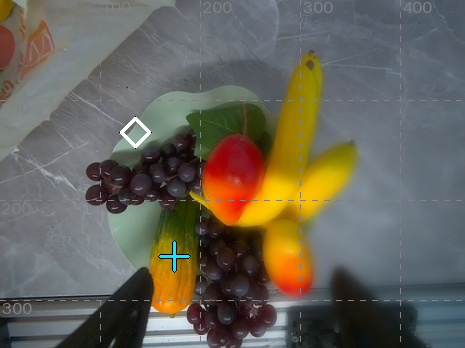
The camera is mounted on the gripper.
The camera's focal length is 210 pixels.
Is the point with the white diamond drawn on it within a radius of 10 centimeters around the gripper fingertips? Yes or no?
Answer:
No.
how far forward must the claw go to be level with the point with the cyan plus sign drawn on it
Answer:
8.1 centimeters.
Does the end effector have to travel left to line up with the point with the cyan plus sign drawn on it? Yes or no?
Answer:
Yes.
